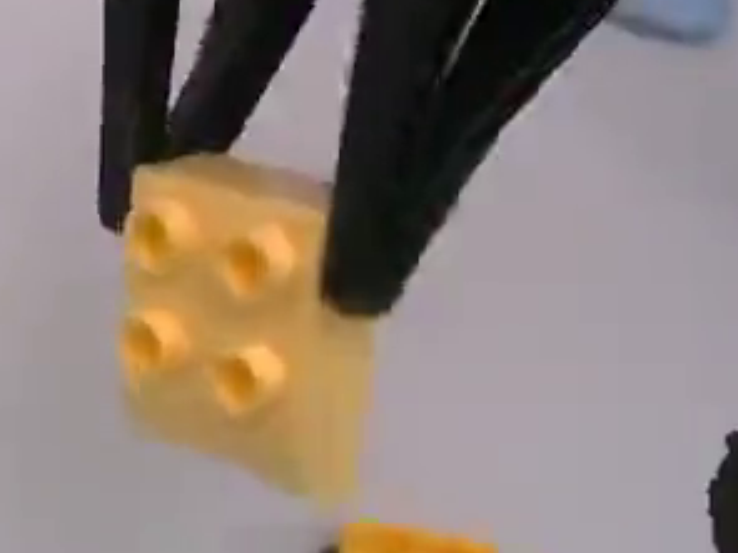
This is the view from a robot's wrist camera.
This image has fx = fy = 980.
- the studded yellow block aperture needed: 3.6 cm.
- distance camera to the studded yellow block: 13.1 cm.
